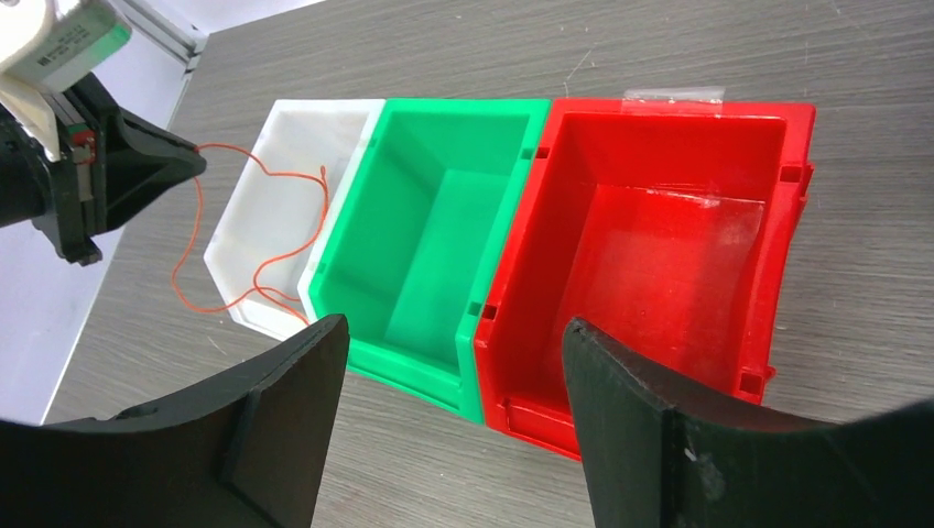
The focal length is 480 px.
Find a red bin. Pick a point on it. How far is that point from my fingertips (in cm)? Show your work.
Where the fingertips would meet: at (451, 327), depth ≈ 14.9 cm
Red bin: at (663, 204), depth ≈ 29.1 cm
Ahead = object depth - fingertip depth = 29.1 - 14.9 = 14.2 cm
Right of the fingertips ≈ 12.7 cm
Down from the fingertips ≈ -5.9 cm
Total distance = √(ahead² + right² + down²) = √(14.2² + 12.7² + (-5.9)²) = 19.9 cm
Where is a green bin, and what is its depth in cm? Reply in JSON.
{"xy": [410, 259], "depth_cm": 36.2}
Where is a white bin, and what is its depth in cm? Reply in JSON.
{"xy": [316, 132], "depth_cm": 39.3}
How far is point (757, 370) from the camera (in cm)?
17.8
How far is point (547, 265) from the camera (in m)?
0.271
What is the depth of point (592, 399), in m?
0.118
